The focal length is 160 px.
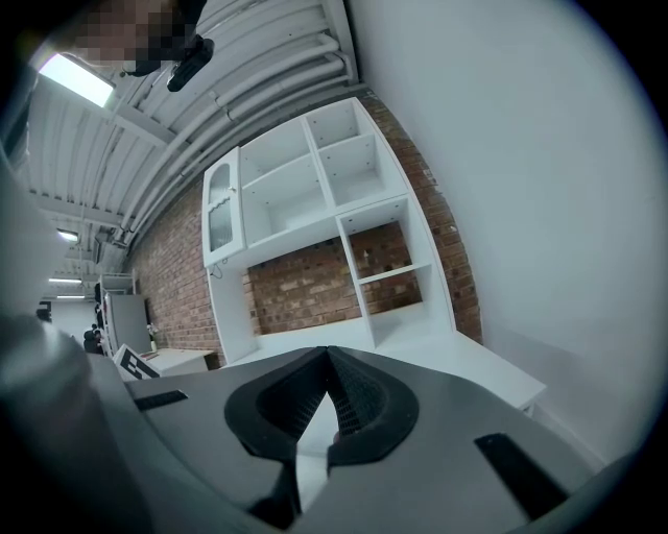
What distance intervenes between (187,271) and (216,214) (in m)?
0.890

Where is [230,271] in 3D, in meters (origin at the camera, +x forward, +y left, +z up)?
(0.803, 0.587, -0.019)

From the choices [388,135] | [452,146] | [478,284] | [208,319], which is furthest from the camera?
[208,319]

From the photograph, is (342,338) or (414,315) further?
(342,338)

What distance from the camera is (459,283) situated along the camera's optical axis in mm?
699

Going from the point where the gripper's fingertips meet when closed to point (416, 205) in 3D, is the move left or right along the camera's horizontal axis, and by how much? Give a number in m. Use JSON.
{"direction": "right", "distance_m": 0.292}

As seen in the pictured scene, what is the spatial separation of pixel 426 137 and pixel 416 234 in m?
0.646

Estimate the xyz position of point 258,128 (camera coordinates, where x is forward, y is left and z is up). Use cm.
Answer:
(107.1, 68.3, 126.7)

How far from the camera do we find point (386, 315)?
0.687 m

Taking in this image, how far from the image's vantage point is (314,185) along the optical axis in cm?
79.0

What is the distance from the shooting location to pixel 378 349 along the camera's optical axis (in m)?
0.480

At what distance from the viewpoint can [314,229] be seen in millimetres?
630

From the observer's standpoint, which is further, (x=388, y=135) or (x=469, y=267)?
(x=388, y=135)

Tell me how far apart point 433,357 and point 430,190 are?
84.7cm

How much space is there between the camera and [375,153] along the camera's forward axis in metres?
0.633

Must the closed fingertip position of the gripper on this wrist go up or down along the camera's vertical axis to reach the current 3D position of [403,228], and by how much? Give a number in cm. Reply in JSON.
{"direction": "up", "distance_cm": 23.0}

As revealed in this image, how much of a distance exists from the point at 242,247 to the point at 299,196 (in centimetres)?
43.3

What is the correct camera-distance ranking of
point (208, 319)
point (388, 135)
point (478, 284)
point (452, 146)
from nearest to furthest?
point (452, 146) < point (478, 284) < point (388, 135) < point (208, 319)

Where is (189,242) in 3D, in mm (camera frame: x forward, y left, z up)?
(1126, 1305, 235)

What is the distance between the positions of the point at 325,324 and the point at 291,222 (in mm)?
586

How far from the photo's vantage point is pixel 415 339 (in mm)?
468

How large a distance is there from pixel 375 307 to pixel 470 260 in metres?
0.571

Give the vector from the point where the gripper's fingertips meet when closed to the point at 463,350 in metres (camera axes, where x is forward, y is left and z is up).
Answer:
(0.198, -0.336, -0.156)

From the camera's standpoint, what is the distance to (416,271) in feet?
2.121

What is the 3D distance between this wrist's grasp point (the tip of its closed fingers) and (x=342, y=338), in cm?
66.8

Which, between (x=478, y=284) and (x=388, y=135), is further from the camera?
(x=388, y=135)

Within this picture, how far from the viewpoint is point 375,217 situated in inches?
23.93
